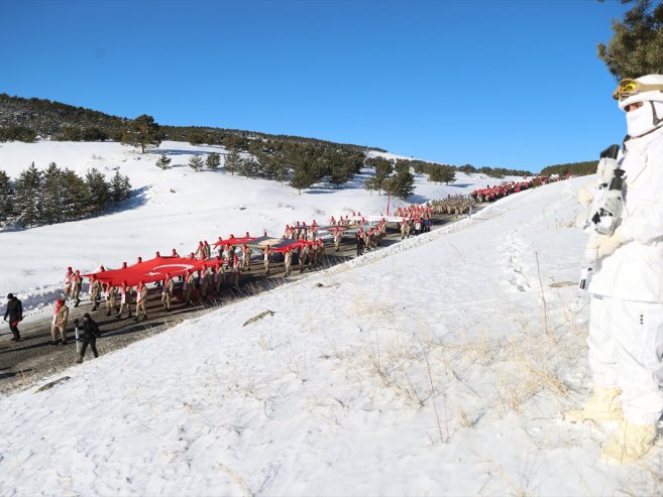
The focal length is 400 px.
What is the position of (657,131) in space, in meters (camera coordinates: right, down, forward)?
(2.21, -0.79, 2.66)

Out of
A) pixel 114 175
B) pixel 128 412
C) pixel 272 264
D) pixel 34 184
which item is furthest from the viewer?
pixel 114 175

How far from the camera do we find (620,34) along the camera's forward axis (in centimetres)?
885

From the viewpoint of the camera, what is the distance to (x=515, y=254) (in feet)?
41.3

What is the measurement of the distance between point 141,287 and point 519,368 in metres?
13.9

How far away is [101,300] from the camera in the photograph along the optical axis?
18075 millimetres

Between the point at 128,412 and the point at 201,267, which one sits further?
the point at 201,267

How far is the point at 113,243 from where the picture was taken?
2845cm

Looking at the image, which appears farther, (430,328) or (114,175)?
(114,175)

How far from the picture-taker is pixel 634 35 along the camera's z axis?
346 inches

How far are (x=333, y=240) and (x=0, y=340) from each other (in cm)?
2168

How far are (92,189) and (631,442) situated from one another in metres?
46.5

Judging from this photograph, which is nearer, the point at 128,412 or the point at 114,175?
the point at 128,412

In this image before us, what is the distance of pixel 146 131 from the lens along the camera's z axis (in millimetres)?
62416

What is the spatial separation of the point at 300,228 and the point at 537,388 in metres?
26.1

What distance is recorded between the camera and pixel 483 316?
6808mm

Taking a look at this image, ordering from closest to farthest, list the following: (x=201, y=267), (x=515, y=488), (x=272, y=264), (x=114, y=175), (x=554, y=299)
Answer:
(x=515, y=488), (x=554, y=299), (x=201, y=267), (x=272, y=264), (x=114, y=175)

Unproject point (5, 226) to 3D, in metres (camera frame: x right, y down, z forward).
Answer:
(-29.08, -1.99, 36.46)

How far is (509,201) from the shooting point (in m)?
47.3

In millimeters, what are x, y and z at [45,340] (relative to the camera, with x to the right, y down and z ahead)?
(-9361, 3013, 13364)

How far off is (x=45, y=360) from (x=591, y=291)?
13591mm

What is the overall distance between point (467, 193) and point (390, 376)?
67.4 meters

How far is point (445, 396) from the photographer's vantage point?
4.17 metres
